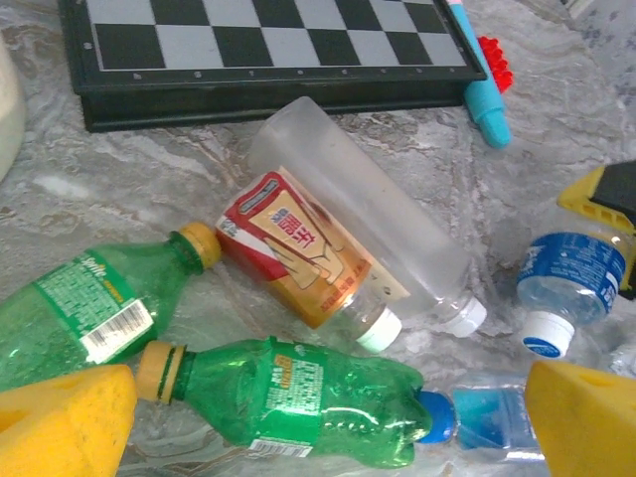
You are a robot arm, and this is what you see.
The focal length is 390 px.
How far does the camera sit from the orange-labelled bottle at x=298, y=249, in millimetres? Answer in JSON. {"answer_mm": 231}
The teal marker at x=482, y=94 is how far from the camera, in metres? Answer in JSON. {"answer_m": 0.394}
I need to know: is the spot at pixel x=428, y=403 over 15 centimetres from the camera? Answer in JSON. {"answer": true}
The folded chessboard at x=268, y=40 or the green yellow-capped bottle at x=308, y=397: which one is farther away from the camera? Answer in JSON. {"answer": "folded chessboard"}
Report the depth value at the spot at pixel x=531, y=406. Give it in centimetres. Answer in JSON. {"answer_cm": 9.1}
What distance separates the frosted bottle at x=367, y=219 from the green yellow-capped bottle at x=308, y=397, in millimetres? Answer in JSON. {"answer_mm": 117}
